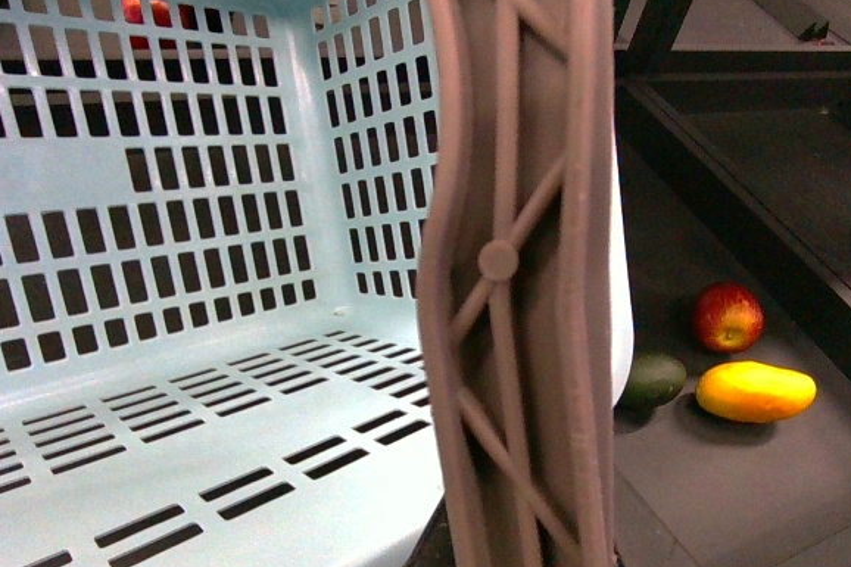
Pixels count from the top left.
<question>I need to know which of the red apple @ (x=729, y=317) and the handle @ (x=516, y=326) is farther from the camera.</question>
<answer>red apple</answer>
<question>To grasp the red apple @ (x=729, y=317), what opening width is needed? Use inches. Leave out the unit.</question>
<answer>3.2</answer>
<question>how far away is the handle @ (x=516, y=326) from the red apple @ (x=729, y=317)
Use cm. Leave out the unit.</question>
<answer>67.6</answer>
